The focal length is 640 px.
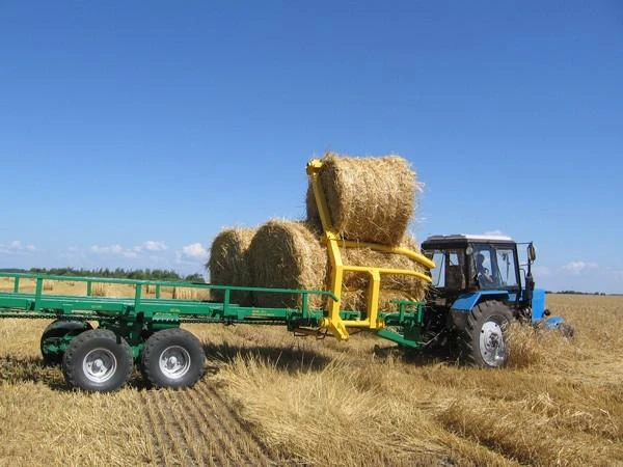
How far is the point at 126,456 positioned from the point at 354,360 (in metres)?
5.43

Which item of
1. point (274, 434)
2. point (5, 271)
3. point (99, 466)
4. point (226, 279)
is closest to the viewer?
point (99, 466)

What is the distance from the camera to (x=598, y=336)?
48.7 feet

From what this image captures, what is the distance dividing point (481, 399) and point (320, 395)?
74.6 inches

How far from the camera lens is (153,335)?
7625 millimetres

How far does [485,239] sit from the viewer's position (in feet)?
34.3

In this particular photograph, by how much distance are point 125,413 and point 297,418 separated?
1.72m

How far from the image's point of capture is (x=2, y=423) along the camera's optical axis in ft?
18.0

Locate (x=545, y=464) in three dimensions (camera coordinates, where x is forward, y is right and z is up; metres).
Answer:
(4.79, 1.75, -1.73)

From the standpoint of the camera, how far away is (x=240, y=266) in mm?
9945

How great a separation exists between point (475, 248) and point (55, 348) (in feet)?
21.1

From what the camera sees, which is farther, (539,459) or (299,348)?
(299,348)

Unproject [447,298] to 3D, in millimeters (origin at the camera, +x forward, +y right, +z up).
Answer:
(10438, 2212, -1059)

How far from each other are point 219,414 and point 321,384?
1153mm

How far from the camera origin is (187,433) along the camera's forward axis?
5.57 m

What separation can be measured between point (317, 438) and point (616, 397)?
3.94 meters

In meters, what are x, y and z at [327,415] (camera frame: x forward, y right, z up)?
(5.78, 0.15, -1.65)

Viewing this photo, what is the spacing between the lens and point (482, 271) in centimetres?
1045

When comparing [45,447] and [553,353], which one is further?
[553,353]

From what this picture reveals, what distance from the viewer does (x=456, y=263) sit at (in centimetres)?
1066

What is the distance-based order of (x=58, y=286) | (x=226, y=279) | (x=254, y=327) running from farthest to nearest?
1. (x=58, y=286)
2. (x=254, y=327)
3. (x=226, y=279)

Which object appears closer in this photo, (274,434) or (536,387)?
(274,434)

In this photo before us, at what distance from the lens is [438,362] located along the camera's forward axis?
1005cm
